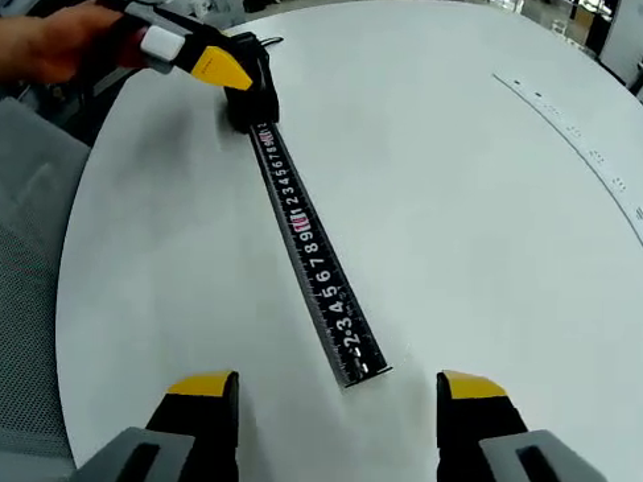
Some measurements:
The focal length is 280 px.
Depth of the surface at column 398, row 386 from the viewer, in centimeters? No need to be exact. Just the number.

14

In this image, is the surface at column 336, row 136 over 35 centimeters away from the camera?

No

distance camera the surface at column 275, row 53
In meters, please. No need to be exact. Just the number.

0.34

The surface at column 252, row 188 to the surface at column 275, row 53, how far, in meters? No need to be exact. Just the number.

0.27

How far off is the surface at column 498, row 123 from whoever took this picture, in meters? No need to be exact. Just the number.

0.23

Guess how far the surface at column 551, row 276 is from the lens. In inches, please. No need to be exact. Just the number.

6

